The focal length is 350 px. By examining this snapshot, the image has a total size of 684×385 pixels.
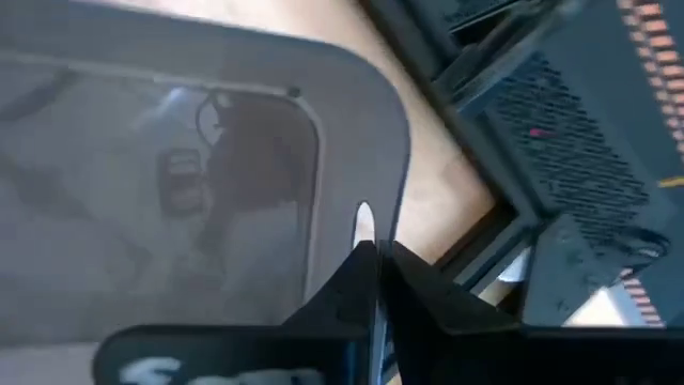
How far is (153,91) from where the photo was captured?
0.466 ft

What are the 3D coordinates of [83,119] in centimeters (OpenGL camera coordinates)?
(-10.5, 3.0, -13.7)

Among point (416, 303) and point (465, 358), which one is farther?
point (416, 303)

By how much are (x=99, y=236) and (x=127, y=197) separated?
2.1 cm

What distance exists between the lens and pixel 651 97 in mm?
208

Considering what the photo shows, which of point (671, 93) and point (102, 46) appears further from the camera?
point (671, 93)

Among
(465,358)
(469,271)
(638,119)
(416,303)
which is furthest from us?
(638,119)

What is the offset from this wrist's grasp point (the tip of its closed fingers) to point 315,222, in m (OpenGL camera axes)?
(-0.024, 0.004, -0.062)

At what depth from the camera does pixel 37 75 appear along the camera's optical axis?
0.13m

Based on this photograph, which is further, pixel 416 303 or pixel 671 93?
pixel 671 93

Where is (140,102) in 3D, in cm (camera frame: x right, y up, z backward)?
(-8.4, 3.8, -14.2)

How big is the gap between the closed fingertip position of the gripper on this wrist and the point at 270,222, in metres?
0.07

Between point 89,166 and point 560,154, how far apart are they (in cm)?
23.3

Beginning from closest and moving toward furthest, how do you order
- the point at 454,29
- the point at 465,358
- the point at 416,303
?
the point at 465,358
the point at 416,303
the point at 454,29

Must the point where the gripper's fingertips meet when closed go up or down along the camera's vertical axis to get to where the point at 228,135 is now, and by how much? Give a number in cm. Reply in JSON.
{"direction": "up", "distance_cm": 4.5}

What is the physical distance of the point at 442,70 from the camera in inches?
6.26

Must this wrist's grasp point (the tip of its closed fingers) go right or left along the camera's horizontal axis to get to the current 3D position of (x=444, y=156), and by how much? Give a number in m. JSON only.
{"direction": "right", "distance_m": 0.043}

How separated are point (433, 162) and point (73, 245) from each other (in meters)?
0.17

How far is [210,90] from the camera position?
0.15 metres

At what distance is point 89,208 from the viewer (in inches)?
5.67

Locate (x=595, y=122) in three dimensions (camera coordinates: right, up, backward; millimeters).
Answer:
(146, 41, -196)

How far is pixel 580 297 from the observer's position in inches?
8.25

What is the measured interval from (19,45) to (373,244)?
0.492ft

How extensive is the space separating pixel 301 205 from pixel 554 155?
5.59 inches

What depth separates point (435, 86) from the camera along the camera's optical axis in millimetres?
161

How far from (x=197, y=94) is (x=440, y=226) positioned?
139 mm

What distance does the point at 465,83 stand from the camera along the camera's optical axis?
155 millimetres
